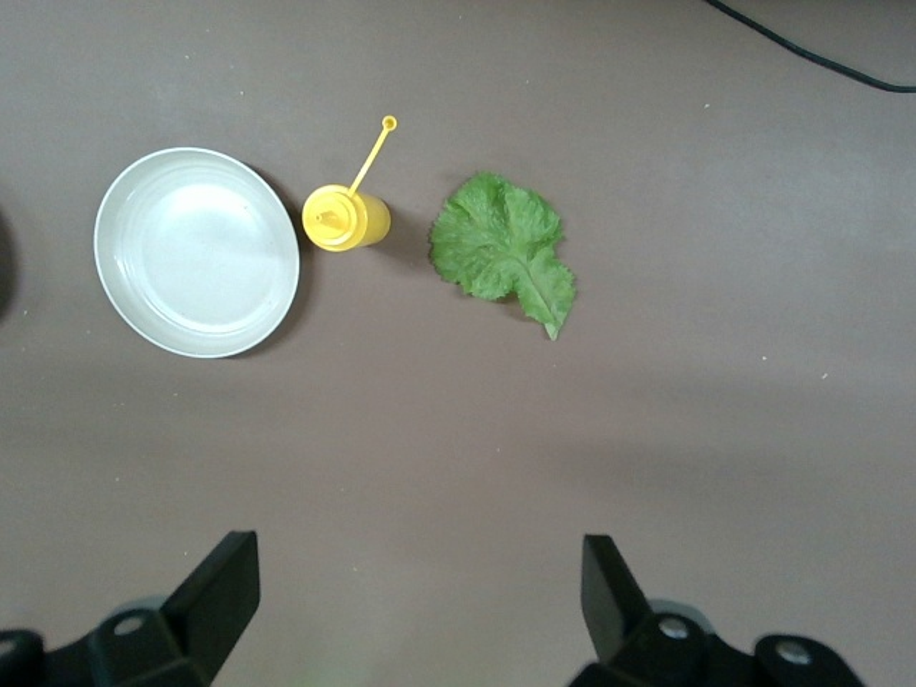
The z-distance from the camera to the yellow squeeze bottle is 38.8 cm.
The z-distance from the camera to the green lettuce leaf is 52.0 cm.
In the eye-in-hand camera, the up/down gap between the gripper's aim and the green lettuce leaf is 12.1 cm up.
